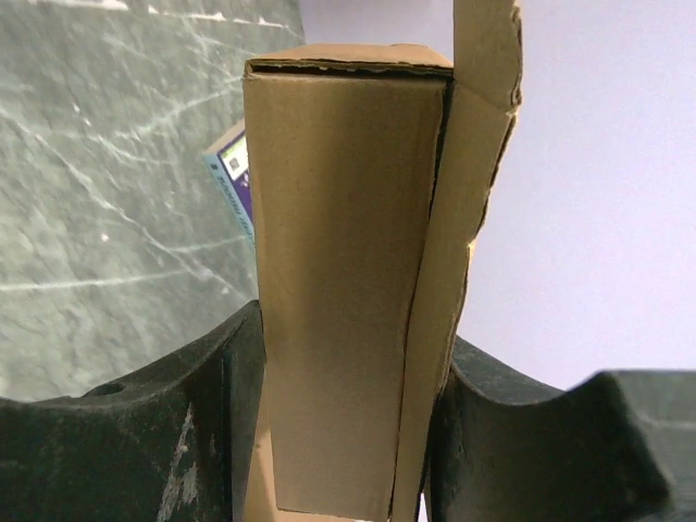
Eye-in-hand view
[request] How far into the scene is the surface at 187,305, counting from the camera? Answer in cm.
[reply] about 39.8 cm
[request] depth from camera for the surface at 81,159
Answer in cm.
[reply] about 30.4 cm
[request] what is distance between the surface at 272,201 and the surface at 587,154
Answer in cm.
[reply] about 49.1 cm
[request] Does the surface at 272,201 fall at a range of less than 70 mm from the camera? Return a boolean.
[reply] false
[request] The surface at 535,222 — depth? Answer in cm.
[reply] about 54.7 cm
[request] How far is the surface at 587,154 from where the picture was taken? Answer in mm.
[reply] about 494 mm
